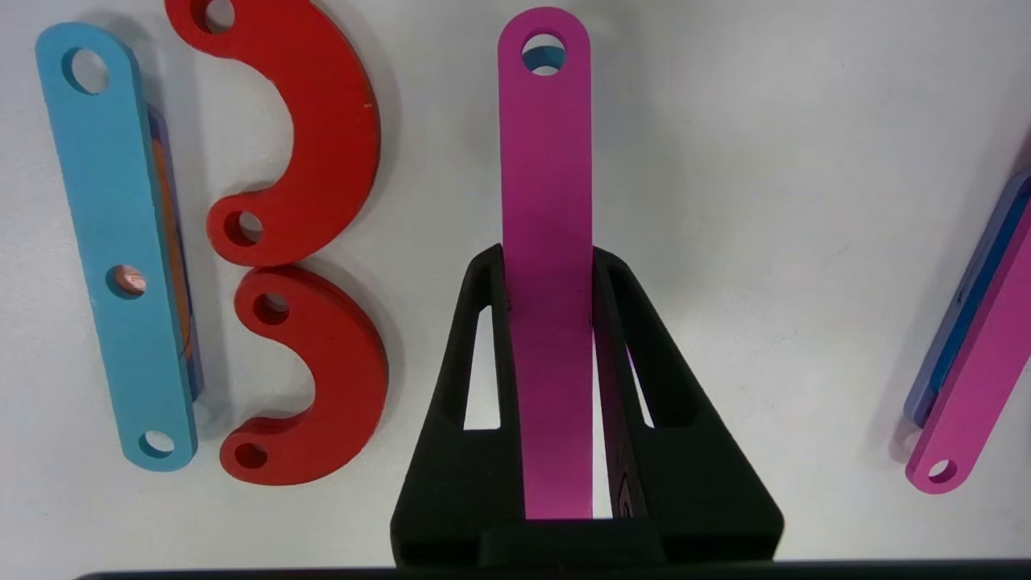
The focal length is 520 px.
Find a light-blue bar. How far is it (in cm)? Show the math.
Pixel: (113, 241)
Edges: (79, 255), (164, 236)
Apparent size = √((164 − 79)² + (255 − 236)²) = 87 px
Real size ≈ 2.2 cm
Depth = focal length × real size ÷ apparent size = 520 × 2.2 ÷ 87 = 13.1 cm
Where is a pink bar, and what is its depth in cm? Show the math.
Pixel: (544, 178)
Edges: (504, 263), (592, 262)
Apparent size = √((592 − 504)² + (263 − 262)²) = 88 px
Real size ≈ 1.9 cm
Depth = focal length × real size ÷ apparent size = 520 × 1.9 ÷ 88 = 11.2 cm
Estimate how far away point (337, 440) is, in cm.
15.7
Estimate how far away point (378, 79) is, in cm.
13.1
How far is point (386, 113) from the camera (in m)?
0.134
